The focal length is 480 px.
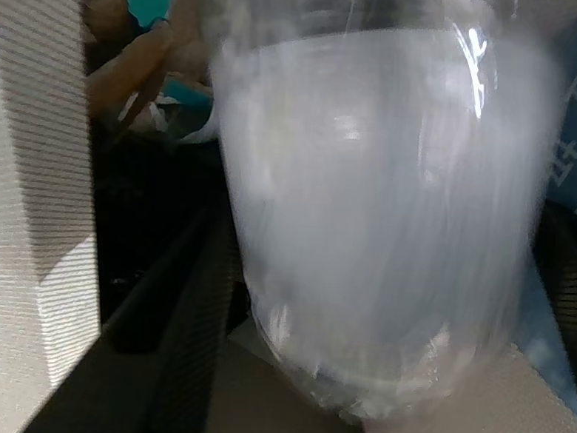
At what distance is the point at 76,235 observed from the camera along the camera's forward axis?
4.46 inches

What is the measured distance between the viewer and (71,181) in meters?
0.106

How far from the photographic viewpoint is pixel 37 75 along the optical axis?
90mm

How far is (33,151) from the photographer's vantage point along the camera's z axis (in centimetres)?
9.7

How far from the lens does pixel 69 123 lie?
0.326ft

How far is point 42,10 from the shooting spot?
86 millimetres

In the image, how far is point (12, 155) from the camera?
0.094m

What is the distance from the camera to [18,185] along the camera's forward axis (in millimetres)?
98
